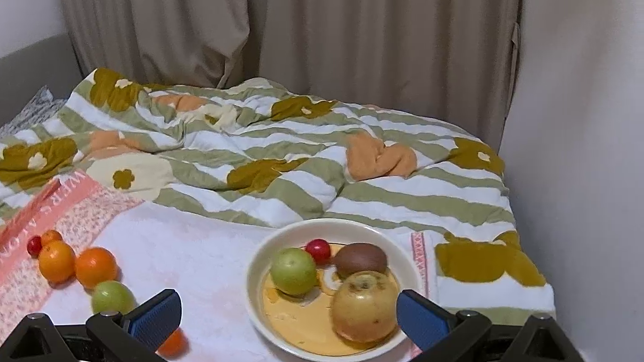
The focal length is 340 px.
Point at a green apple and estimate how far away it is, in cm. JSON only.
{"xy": [292, 272], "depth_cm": 35.4}
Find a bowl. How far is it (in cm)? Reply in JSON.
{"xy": [330, 229], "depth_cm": 43.2}
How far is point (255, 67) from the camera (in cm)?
142.3
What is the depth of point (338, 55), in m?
1.322
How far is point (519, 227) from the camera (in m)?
0.959
